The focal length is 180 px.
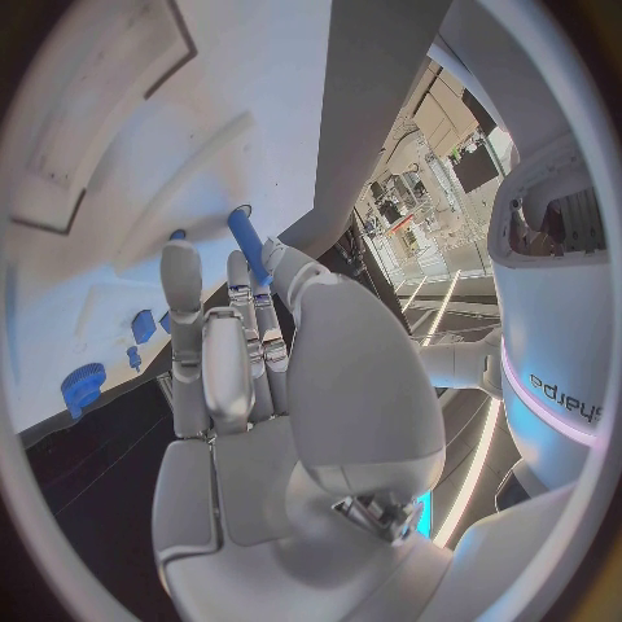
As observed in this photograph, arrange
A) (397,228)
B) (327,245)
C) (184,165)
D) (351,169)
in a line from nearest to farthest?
(184,165) < (351,169) < (327,245) < (397,228)

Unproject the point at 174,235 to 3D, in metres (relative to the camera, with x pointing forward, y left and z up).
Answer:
(0.089, 0.083, 0.038)

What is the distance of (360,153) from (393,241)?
10.065 ft

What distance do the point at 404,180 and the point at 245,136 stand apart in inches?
129.30

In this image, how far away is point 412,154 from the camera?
5.051 ft

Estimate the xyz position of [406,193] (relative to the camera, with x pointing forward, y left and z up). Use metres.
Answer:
(2.434, -1.744, 1.599)

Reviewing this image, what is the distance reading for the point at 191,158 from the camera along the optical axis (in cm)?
6.2

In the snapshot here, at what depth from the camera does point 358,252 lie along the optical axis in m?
0.63

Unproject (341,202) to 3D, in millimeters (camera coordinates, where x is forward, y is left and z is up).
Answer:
(298, -69, 160)

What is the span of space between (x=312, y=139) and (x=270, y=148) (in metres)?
0.04

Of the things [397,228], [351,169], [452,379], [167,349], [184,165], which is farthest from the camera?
[397,228]

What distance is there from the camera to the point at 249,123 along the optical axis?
71 mm

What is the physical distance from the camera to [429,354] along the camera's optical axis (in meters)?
0.38

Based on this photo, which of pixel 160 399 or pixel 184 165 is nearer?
pixel 184 165

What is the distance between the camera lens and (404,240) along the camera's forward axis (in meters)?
2.65

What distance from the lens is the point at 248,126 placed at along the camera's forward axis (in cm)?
7.2

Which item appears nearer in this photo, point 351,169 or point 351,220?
point 351,169

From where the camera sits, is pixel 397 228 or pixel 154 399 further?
pixel 397 228

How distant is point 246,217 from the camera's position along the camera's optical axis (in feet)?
0.40

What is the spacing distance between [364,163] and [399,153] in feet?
7.32

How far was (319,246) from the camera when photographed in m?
0.48

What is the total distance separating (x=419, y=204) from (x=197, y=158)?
3.31 metres
